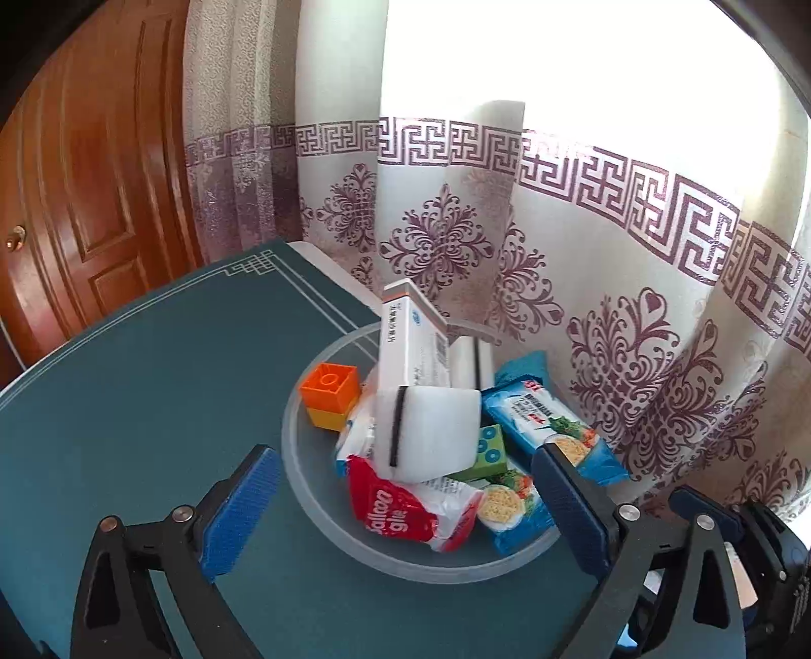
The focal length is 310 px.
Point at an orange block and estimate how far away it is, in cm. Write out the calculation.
Location: (330, 388)
Endpoints: (301, 384), (359, 392)
Apparent size = sqrt((359 - 301)^2 + (392 - 384)^2) = 59 px
Real size: about 4.2 cm
Depth = focal length * real size / apparent size = 310 * 4.2 / 59 = 22.1 cm
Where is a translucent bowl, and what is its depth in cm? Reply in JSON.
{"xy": [304, 487], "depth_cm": 16.7}
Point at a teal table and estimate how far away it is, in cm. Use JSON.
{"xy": [152, 396], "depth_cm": 23.4}
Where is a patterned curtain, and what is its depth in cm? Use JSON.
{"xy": [609, 254], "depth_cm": 17.2}
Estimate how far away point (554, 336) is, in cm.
25.1
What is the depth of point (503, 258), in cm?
25.7
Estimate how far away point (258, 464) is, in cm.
9.3
